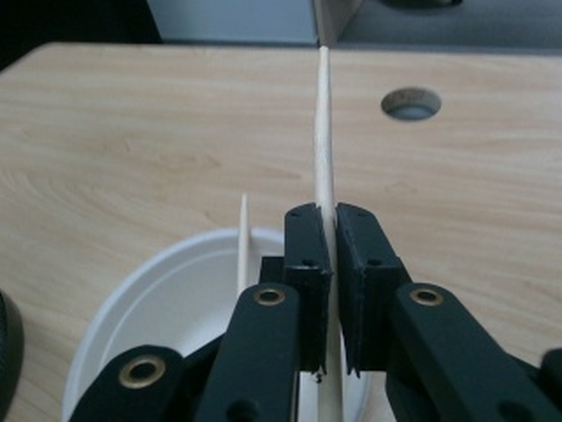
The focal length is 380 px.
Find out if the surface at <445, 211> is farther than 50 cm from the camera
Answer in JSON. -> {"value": false}
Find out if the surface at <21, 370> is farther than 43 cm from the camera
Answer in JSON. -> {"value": false}
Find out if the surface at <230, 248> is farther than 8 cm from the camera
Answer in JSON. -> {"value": true}
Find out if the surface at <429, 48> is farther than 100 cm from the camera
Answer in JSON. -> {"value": true}
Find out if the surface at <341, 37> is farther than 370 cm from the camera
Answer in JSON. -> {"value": false}
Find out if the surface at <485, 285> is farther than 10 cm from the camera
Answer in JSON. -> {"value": true}
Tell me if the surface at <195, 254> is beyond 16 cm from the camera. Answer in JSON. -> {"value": true}
